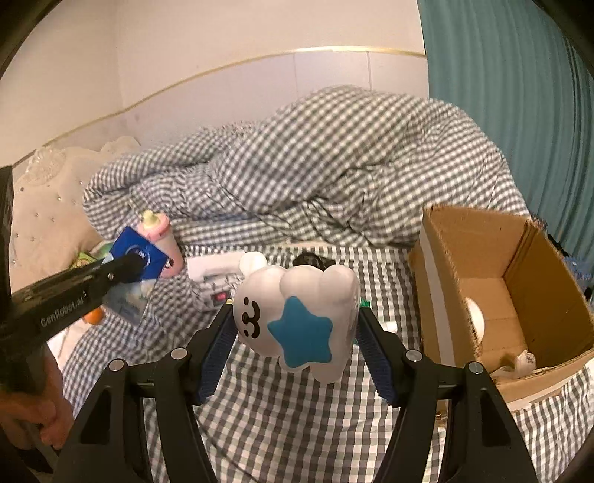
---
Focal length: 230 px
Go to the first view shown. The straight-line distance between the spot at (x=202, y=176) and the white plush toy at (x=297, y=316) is fifty-two centimetres.
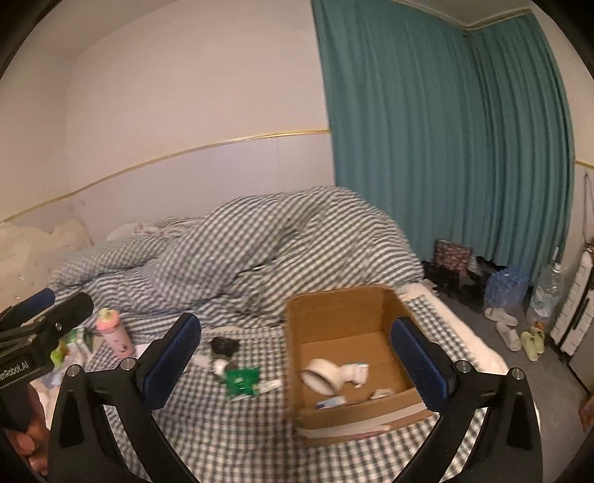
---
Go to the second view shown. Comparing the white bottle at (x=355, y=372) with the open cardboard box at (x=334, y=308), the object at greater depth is the open cardboard box.
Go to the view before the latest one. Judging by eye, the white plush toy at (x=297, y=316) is nine centimetres from the camera.
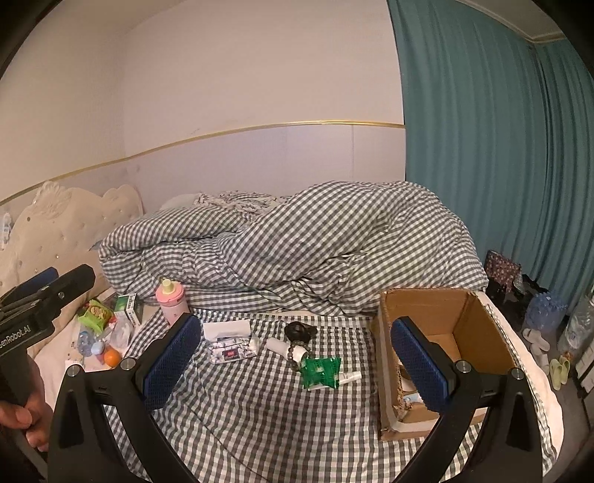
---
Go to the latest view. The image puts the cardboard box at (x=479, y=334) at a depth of thirty-four centimetres.
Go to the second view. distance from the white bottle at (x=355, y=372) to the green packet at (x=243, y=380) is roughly twenty-three centimetres
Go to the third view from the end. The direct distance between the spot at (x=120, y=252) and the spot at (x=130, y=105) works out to one hundred eighty-four centimetres.
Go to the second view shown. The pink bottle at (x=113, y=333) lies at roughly forty-six centimetres from the camera.
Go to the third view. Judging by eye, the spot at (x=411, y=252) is fifty-four centimetres from the camera.
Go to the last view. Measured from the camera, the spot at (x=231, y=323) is fifty-one centimetres away.
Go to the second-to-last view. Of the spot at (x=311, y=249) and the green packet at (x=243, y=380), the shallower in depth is the green packet at (x=243, y=380).
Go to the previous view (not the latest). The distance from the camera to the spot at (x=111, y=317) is forty-seven centimetres.
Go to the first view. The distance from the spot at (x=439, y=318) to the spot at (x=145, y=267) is twenty-nine centimetres.
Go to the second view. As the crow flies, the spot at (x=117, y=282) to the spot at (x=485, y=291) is two hundred fifteen centimetres.
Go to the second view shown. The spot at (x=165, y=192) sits one hundred twenty-eight centimetres from the camera.
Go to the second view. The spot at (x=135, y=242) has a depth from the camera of sixty-seven centimetres.
